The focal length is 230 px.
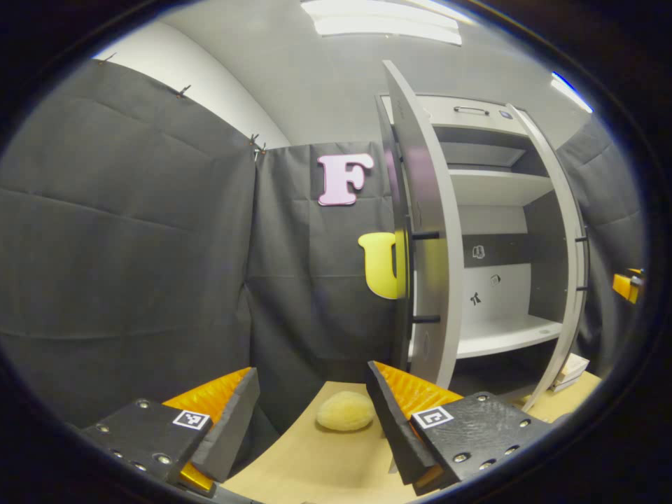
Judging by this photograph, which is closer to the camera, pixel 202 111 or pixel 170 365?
pixel 170 365

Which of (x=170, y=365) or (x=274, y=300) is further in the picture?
(x=274, y=300)

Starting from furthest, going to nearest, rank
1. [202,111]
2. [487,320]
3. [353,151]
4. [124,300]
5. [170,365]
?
[353,151] > [202,111] > [487,320] > [170,365] > [124,300]

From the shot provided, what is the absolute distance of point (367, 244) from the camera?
0.970 m

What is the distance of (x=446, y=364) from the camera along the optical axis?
0.183 m

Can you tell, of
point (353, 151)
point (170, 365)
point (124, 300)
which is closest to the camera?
point (124, 300)

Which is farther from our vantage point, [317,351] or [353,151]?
[353,151]

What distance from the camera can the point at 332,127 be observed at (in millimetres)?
2580

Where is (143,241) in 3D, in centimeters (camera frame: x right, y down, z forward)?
(-59.9, -3.9, 51.0)

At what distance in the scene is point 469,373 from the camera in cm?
58.0

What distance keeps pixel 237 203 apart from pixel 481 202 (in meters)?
1.066

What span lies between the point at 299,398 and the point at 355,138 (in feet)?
11.030

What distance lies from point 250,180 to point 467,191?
106.0 centimetres

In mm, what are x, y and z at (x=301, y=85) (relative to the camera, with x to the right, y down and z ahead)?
(-292, -2029, 1736)

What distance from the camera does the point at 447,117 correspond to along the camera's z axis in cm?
47.3

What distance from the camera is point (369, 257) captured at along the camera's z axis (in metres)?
0.954

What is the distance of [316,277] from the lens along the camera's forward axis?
0.990m

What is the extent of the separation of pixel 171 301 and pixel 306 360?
675 mm

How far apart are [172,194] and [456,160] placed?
1.045 m

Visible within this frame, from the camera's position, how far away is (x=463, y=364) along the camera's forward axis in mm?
611

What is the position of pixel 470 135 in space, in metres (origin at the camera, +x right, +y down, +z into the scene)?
(0.422, -0.395, 0.500)

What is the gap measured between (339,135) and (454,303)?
127.62 inches

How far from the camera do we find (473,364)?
60.2 centimetres
